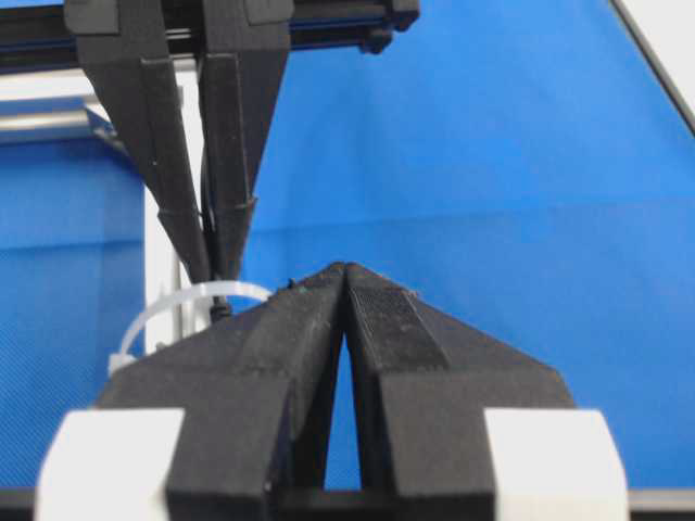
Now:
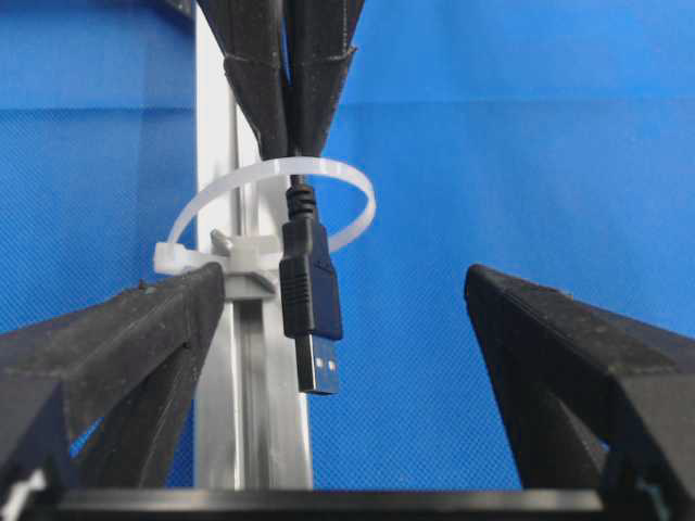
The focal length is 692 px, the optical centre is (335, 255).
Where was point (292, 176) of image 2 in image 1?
[214, 296]
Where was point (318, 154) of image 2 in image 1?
[235, 277]
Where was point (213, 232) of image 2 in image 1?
[157, 344]
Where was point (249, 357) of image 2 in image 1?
hidden
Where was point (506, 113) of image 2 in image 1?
[409, 227]
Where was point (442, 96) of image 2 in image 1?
[355, 215]
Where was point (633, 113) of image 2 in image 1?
[516, 220]
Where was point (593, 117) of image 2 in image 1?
[483, 225]
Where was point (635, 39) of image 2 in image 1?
[517, 158]
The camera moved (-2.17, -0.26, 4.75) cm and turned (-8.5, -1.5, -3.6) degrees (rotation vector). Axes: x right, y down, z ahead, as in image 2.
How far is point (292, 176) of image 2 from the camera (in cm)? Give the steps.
In image 1: (214, 296)
Lens distortion: small
Corrected for the turn = (214, 296) rotated by (8.5, 1.5, 3.6) degrees = (233, 186)
Parallax in x = 233 − 292 = -59 px
Pixels from centre = 233 − 335 = -102 px
Depth = (focal length × move right − pixels from centre × move ahead) / parallax = (692 × (-2.17) − (-102) × 4.75) / (-59) = (-1501.64 − (-484.5)) / (-59) = -1017.14 / (-59) = 17.2 cm
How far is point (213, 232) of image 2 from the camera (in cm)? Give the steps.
In image 1: (157, 344)
Lens distortion: small
Corrected for the turn = (157, 344) rotated by (8.5, 1.5, 3.6) degrees = (175, 230)
Parallax in x = 175 − 213 = -38 px
Pixels from centre = 175 − 335 = -160 px
Depth = (focal length × move right − pixels from centre × move ahead) / parallax = (692 × (-2.17) − (-160) × 4.75) / (-38) = (-1501.64 − (-760)) / (-38) = -741.64 / (-38) = 19.5 cm
